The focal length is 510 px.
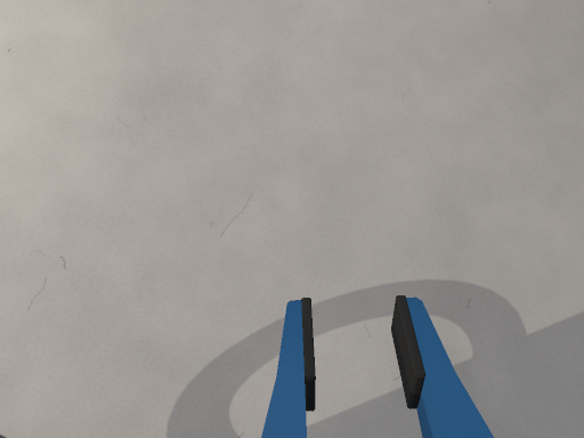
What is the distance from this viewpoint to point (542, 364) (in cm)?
18.1

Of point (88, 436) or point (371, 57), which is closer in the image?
point (88, 436)

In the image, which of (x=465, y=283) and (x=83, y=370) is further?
(x=465, y=283)

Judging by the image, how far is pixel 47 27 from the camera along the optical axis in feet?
0.641

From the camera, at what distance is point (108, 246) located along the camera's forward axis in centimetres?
17.4

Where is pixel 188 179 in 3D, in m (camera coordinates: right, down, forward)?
(-0.037, -0.014, 0.185)

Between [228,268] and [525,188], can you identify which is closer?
[228,268]

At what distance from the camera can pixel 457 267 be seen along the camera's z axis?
18.8 centimetres

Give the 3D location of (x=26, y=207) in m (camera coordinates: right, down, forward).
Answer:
(-0.090, -0.004, 0.174)

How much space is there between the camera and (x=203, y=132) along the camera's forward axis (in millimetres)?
191

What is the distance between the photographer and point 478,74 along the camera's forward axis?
0.215 metres

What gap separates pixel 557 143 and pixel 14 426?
0.727ft

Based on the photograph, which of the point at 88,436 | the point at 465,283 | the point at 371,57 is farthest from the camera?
the point at 371,57

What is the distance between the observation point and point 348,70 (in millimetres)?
208

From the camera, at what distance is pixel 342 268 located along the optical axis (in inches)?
7.18

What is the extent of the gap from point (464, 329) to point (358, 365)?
0.041 m

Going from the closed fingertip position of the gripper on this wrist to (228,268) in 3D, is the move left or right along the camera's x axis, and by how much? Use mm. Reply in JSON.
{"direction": "left", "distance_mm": 32}

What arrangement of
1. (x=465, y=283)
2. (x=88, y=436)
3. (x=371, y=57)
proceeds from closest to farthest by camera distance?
(x=88, y=436) < (x=465, y=283) < (x=371, y=57)

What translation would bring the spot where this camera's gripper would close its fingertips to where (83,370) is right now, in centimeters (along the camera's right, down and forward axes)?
(-7.6, 3.1, 7.2)

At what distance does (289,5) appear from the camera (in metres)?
0.213

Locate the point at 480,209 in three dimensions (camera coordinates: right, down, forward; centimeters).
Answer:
(7.3, -0.4, 19.7)

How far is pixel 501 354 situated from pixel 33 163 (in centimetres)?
17.8

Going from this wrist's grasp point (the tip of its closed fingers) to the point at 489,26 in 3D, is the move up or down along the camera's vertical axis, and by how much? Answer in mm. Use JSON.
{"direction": "up", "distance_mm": 101}

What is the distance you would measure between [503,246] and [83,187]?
6.10 inches

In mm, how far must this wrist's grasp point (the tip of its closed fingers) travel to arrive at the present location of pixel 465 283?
111

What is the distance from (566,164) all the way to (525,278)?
5.4cm

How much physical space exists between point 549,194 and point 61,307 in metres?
0.185
